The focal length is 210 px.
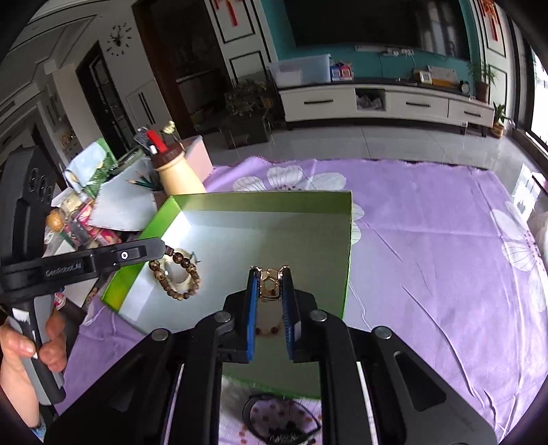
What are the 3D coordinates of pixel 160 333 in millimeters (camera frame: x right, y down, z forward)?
(-43, 43, 66)

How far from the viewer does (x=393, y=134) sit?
133.3 centimetres

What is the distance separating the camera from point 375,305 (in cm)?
19.5

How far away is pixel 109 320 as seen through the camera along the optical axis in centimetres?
24.7

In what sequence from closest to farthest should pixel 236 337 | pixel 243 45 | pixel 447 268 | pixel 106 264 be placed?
1. pixel 236 337
2. pixel 106 264
3. pixel 447 268
4. pixel 243 45

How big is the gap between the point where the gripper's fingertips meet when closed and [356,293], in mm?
131

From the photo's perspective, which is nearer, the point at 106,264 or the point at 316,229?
the point at 106,264

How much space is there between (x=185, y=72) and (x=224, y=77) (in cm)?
70.6

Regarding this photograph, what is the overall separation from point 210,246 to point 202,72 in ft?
11.58

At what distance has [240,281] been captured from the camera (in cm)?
25.8

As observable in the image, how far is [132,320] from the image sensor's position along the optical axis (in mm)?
235

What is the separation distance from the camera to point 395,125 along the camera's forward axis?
1.38 metres

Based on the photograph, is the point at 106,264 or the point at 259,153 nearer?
the point at 106,264

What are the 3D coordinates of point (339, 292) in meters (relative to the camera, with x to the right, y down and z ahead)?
(0.076, 0.077, 0.214)

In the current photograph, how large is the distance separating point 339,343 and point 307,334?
0.59 inches

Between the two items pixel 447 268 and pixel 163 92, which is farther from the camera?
pixel 163 92

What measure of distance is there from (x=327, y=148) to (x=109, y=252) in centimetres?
144.9

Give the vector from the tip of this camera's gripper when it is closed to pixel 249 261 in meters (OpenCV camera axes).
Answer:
(-0.030, 0.016, 0.147)

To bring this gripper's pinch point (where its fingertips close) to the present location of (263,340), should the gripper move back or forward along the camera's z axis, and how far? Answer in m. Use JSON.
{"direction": "forward", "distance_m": 0.067}

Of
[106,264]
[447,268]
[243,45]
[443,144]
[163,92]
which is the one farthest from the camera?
[163,92]

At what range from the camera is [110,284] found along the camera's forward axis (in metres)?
0.21

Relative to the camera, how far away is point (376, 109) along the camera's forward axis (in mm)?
1362

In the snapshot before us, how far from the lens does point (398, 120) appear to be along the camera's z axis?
1.35 metres

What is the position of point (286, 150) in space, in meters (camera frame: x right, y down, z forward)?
(0.114, -0.524, 1.471)

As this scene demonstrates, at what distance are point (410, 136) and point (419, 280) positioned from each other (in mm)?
1569

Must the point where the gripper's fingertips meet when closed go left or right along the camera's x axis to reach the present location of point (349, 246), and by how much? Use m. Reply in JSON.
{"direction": "right", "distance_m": 0.067}

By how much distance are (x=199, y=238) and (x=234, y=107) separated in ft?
5.67
